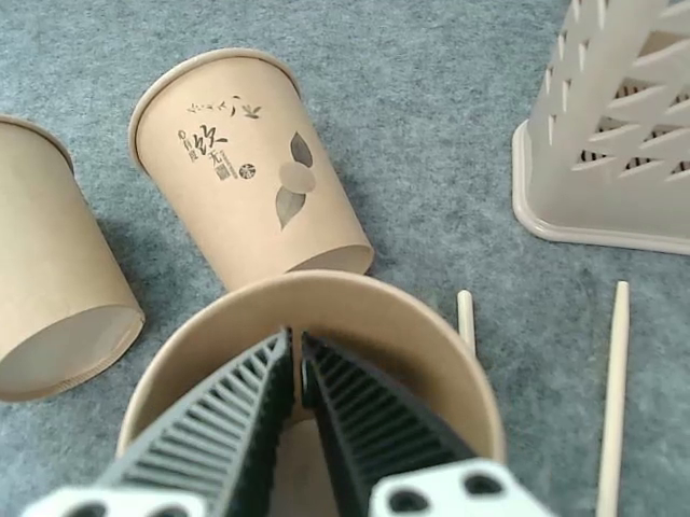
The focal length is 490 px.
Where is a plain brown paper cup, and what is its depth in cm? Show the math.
Position in the image: (223, 137)
Edge pixels: (177, 211), (321, 145)
Span in pixels = √((321 − 177)² + (211 − 145)²) = 158 px
Actual span ≈ 5.9 cm
Depth = focal length × actual span ÷ span in pixels = 490 × 5.9 ÷ 158 = 18.3 cm
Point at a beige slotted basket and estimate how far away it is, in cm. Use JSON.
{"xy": [602, 144], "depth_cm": 16.7}
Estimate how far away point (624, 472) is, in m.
0.171
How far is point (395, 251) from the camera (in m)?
0.219
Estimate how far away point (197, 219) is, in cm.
17.2
